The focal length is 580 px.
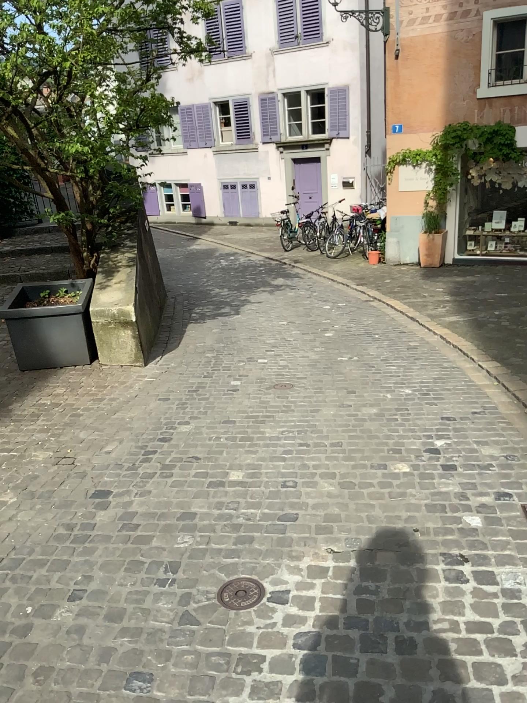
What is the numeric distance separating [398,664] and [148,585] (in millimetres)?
1030

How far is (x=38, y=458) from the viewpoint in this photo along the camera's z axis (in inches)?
143

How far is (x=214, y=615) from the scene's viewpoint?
7.13 ft

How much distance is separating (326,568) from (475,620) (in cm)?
60

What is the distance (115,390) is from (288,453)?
1908mm

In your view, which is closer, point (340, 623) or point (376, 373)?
point (340, 623)

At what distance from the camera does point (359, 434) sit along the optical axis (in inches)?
145

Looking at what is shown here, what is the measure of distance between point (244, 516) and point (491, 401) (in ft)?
7.06

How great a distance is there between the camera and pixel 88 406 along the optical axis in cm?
448

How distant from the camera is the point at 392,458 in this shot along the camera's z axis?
331 centimetres

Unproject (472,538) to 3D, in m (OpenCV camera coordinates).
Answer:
(0.90, 0.83, 2.50)

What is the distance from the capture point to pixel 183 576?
241 cm

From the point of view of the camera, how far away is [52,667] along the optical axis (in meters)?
1.99

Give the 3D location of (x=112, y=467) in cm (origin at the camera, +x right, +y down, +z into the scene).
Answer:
(-88, 73, 344)

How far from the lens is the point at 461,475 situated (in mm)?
3062

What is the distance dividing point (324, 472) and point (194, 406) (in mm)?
1445

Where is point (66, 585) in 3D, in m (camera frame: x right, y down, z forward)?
(-0.81, 0.99, 2.40)

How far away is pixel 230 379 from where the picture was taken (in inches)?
195

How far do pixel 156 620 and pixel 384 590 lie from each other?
2.84 ft
